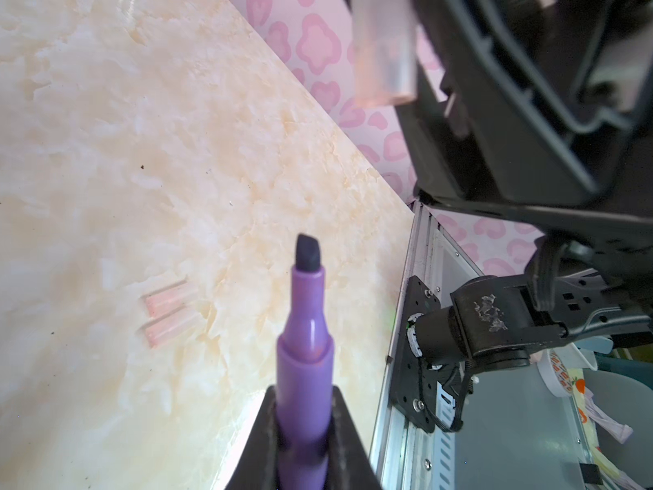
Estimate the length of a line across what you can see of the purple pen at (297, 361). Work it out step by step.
Actual size ≈ 1.3 cm
Opposite edges: (276, 361), (332, 363)
Size in the image = √((332 - 276)² + (363 - 361)²) = 56 px
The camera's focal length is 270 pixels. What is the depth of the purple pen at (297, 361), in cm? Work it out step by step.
Distance = focal length · actual size / size in the image = 270 · 1.3 / 56 = 6.3 cm
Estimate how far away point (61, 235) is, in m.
0.199
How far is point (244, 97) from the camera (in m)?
0.389
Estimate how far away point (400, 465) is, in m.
0.287
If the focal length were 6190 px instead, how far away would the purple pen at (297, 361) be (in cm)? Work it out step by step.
Distance = focal length · actual size / size in the image = 6190 · 1.3 / 56 = 143.7 cm
